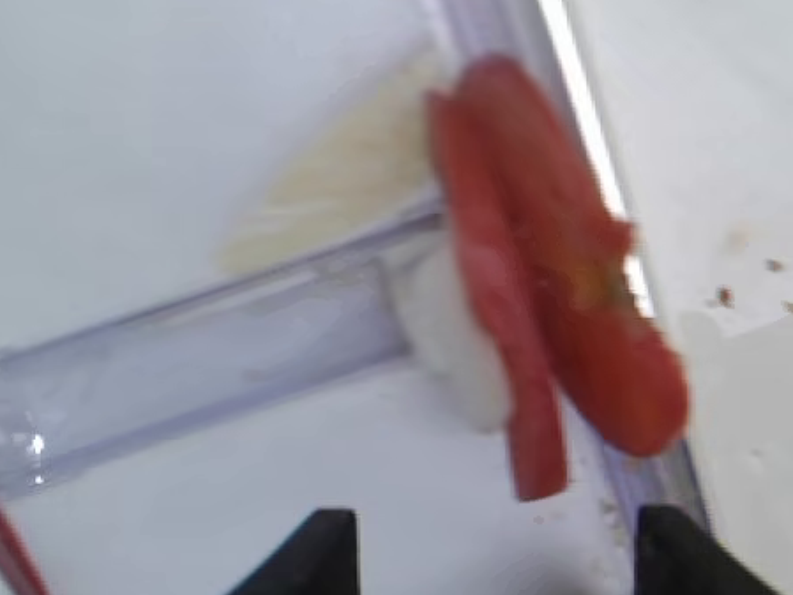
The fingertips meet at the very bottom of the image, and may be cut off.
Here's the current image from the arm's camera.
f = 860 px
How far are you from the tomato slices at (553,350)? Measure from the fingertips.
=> I estimate 7.2 centimeters.
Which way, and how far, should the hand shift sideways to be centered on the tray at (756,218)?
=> Around 6.9 centimeters right.
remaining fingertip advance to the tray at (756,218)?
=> Still 12.1 centimeters.
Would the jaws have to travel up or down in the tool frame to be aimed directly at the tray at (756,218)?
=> Go up.
